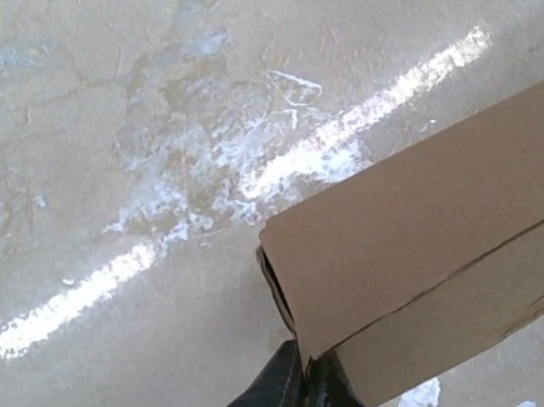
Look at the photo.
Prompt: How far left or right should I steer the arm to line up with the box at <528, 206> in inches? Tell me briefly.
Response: Around 2 in to the right.

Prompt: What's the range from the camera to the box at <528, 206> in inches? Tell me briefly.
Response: The box at <528, 206> sits about 5 in away.

